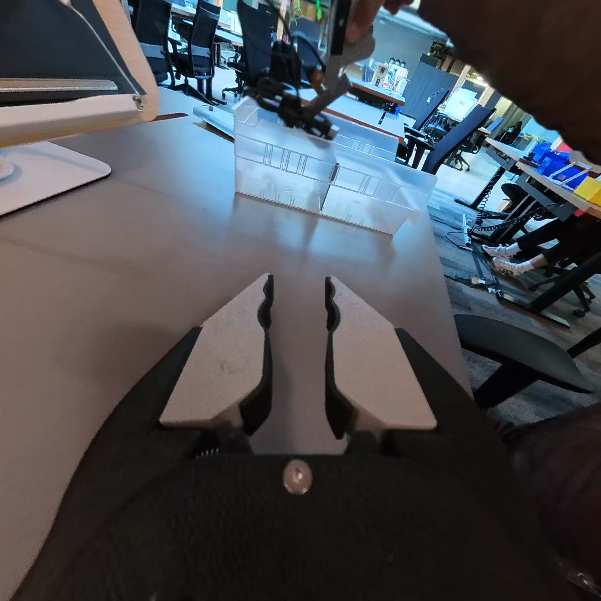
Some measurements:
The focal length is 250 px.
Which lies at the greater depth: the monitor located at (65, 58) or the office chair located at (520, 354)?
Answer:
The office chair.
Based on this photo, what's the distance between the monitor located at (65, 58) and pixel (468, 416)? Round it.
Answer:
About 37 centimeters.
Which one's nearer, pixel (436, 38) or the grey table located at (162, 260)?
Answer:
The grey table located at (162, 260).
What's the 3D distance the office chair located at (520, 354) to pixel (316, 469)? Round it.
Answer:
About 49 centimeters.
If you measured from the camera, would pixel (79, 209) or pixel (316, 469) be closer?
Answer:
Pixel (316, 469).
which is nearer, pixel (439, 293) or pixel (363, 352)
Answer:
Pixel (363, 352).
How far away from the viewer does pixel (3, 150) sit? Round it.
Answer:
About 29 centimeters.
